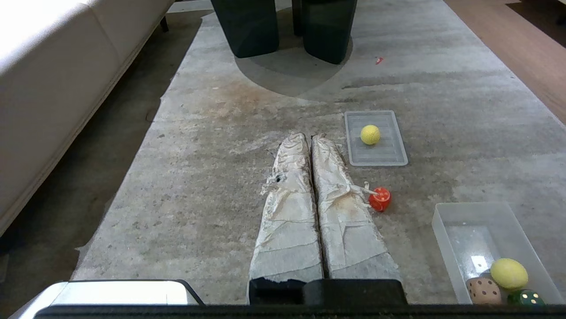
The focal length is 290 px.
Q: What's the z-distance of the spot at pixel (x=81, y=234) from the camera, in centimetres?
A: 85.2cm
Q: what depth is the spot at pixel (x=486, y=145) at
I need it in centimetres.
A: 93.6cm
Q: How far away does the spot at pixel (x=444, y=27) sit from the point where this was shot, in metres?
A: 1.502m
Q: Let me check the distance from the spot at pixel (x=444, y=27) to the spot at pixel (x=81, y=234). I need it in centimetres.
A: 184.9cm
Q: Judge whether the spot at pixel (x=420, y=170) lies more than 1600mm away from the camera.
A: no
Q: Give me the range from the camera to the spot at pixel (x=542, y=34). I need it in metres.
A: 1.371m
